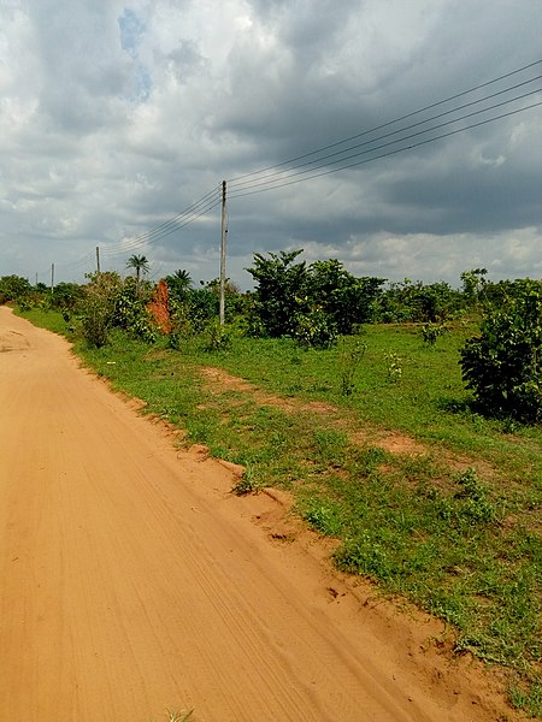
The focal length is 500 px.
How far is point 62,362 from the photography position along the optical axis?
17625mm

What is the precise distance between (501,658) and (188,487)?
379 centimetres

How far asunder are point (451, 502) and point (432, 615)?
149 centimetres

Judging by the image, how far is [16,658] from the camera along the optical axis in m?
3.18

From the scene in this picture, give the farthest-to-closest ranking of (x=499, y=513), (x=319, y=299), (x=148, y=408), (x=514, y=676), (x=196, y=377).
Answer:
(x=319, y=299)
(x=196, y=377)
(x=148, y=408)
(x=499, y=513)
(x=514, y=676)

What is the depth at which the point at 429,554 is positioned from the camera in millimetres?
4113

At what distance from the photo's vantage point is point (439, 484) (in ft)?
17.2

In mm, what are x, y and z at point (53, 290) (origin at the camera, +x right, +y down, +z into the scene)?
(-29669, -9616, 68125)

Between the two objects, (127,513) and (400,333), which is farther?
(400,333)

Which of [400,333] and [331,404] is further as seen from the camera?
[400,333]

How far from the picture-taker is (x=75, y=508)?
5.36m

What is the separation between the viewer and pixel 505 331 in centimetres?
804

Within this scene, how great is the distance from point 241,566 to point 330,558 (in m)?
0.77

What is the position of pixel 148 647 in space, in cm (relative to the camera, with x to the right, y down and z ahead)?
(-81, 190, 330)

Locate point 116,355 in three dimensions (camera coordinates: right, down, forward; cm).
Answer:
(-542, -19, 1747)

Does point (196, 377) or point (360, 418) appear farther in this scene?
point (196, 377)

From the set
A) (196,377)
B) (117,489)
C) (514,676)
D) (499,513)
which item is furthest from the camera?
(196,377)

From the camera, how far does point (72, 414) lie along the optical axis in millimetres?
9531

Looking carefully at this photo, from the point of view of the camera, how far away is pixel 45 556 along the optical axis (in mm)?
4363

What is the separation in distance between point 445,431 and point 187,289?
32.8 meters

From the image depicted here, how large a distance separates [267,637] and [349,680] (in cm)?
63

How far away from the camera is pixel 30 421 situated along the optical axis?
29.0 feet

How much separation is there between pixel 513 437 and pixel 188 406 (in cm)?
543
